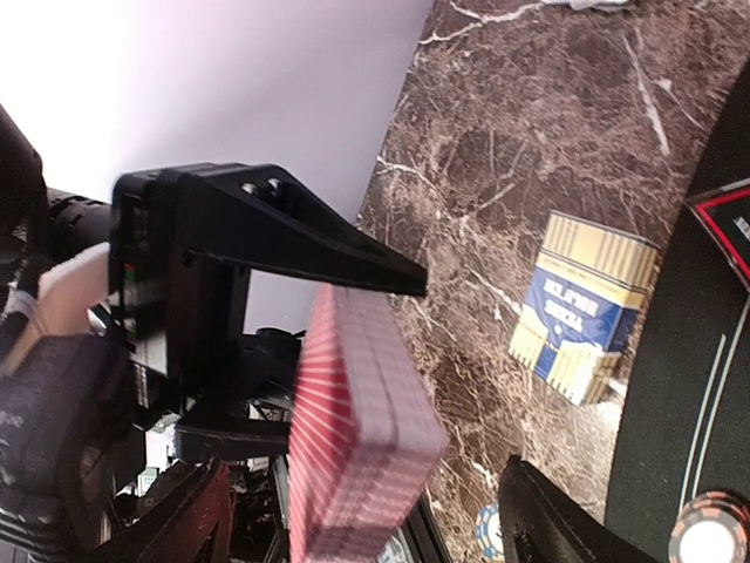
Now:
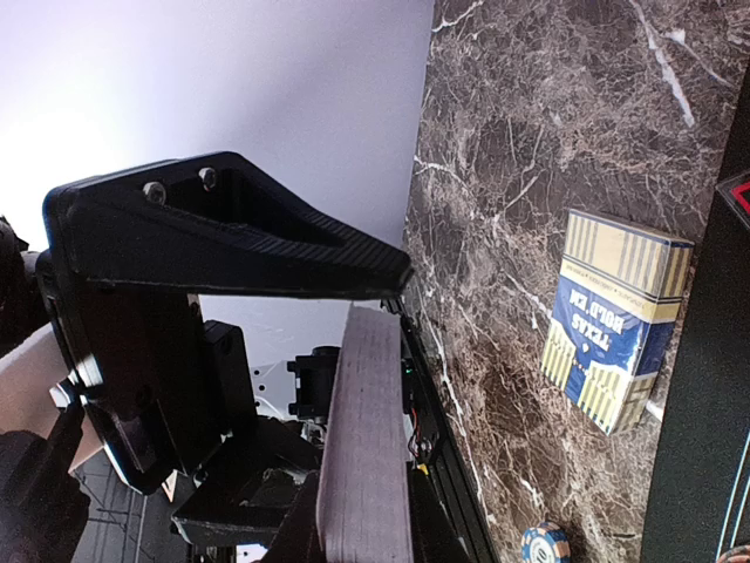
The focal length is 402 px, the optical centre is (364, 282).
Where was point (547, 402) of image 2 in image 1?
[506, 387]
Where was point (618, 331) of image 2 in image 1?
[591, 314]
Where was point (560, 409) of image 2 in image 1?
[520, 393]
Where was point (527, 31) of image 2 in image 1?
[524, 57]
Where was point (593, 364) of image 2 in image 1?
[565, 343]
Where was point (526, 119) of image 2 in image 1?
[510, 133]
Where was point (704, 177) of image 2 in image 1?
[673, 196]
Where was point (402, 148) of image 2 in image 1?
[364, 148]
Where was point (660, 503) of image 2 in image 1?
[623, 468]
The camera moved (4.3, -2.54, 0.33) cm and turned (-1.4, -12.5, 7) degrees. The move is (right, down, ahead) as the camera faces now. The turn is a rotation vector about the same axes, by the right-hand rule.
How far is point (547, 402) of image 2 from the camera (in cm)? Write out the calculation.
Same point in image 1: (506, 387)
Lens distortion: too large to triangulate
Depth by eye ≈ 22.6 cm
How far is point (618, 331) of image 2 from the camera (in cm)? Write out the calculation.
Same point in image 1: (591, 314)
Lens distortion: too large to triangulate
Depth by eye ≈ 14.8 cm
